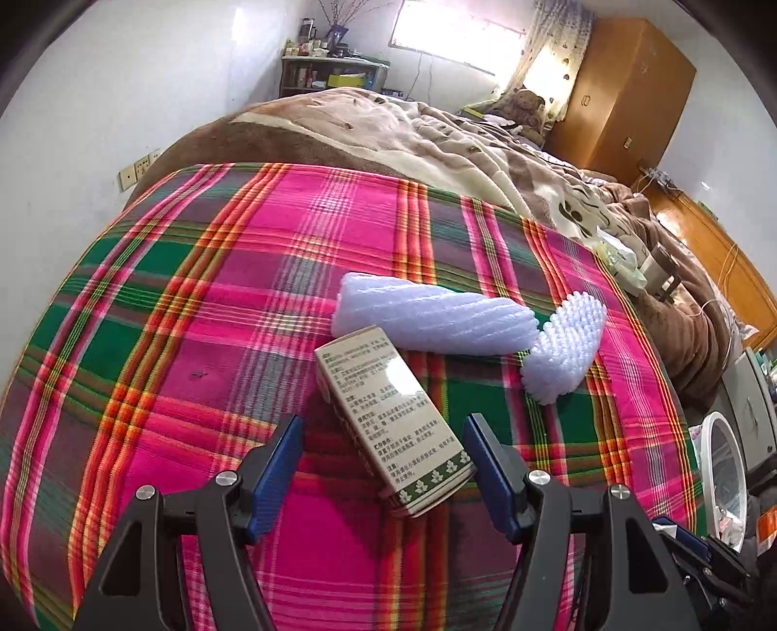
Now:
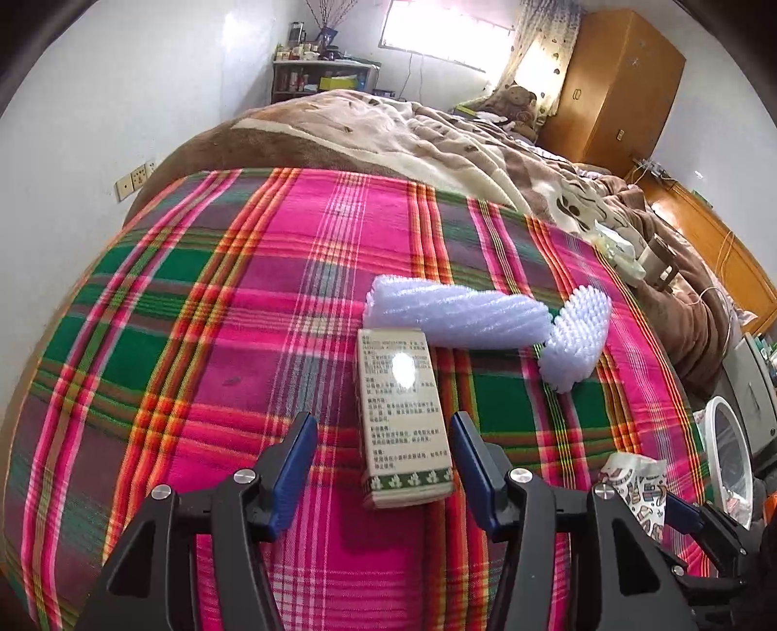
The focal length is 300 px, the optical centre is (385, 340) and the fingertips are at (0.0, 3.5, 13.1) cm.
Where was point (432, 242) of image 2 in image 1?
[418, 241]
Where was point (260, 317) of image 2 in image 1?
[230, 312]
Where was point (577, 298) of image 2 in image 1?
[570, 305]
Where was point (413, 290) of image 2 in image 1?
[383, 289]
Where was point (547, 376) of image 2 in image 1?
[529, 386]
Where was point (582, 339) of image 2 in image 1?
[571, 348]
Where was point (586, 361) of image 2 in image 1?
[572, 373]
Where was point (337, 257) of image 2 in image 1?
[315, 253]
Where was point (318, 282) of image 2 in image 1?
[292, 278]
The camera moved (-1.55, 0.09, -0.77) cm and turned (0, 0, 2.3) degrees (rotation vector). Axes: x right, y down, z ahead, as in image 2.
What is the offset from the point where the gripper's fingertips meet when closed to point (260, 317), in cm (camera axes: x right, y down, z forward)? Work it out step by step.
In image 1: (230, 312)
Lens distortion: too large to triangulate
Depth ≈ 15.4 cm
Right of the camera ≈ -6.9 cm
Down from the camera ≈ -1.3 cm
Offset = (right, down, depth) - fingertips = (-6.9, -1.3, 15.4) - (0.0, 3.5, 13.1) = (-6.9, -4.8, 2.3) cm
Would closing now pinch that exact spot? no
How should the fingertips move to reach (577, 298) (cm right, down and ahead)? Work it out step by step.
In image 1: (570, 305)
Lens distortion: too large to triangulate
Depth ≈ 19.4 cm
Right of the camera ≈ 14.7 cm
Down from the camera ≈ -3.2 cm
Offset = (right, down, depth) - fingertips = (14.7, -3.2, 19.4) - (0.0, 3.5, 13.1) = (14.7, -6.7, 6.3) cm
Would closing now pinch that exact spot? no
